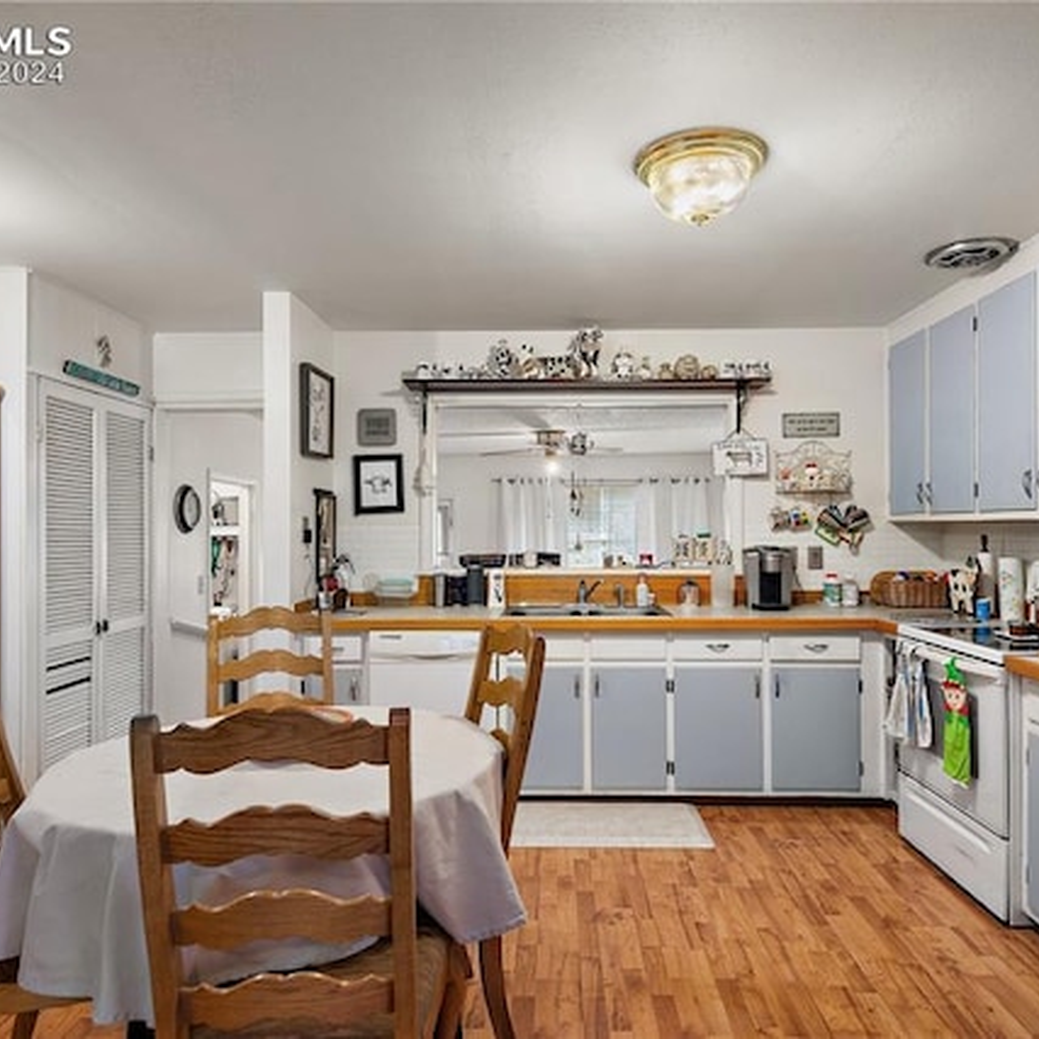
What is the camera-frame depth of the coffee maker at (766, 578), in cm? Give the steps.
Edges: (769, 545), (769, 610)
Real size across the view ~ 33.5 cm
Size in pixels = 610 - 545 = 65 px
Focal length ~ 790 px
Distance = focal length * real size / size in pixels = 790 * 33.5 / 65 = 407.2 cm
